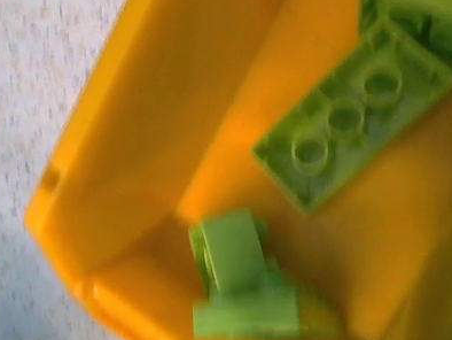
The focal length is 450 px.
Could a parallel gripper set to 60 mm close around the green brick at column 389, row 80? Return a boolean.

True

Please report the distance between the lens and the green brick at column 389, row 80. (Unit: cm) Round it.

Around 15 cm.

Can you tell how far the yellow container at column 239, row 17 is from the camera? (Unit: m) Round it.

Around 0.16 m.

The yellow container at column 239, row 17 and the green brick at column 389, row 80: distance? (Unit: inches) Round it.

Around 2 in.

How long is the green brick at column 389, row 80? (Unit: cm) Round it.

Around 6 cm.

